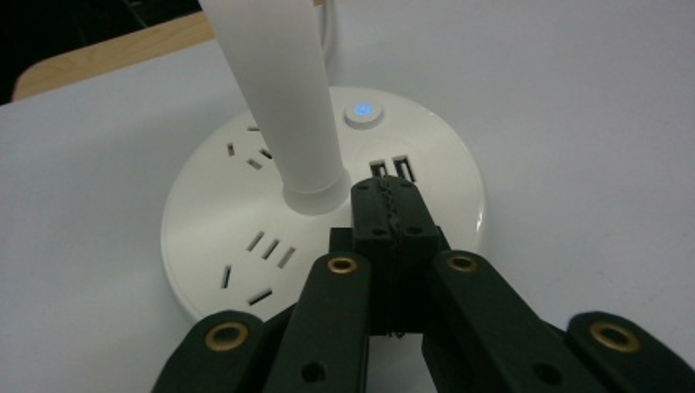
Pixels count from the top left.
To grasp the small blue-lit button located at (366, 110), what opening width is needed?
0.015 metres.
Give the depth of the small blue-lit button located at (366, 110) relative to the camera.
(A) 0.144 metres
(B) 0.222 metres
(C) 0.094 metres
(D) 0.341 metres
A
